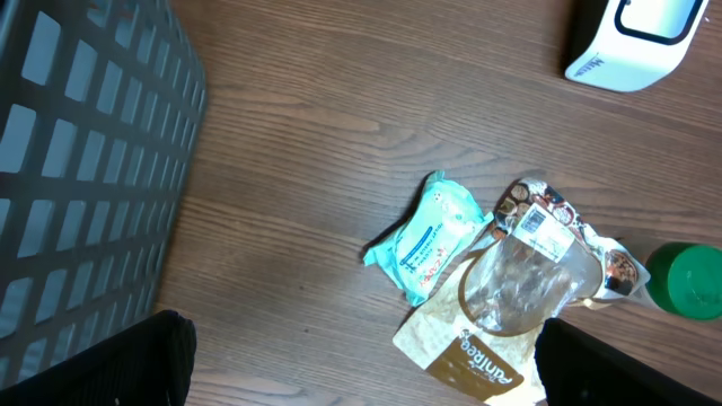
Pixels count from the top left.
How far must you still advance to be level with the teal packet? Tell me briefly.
22.7 centimetres in the pointing direction.
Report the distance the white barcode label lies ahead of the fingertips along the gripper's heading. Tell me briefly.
The white barcode label: 23.8 centimetres.
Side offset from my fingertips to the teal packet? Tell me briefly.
Estimate: 5.0 centimetres right.
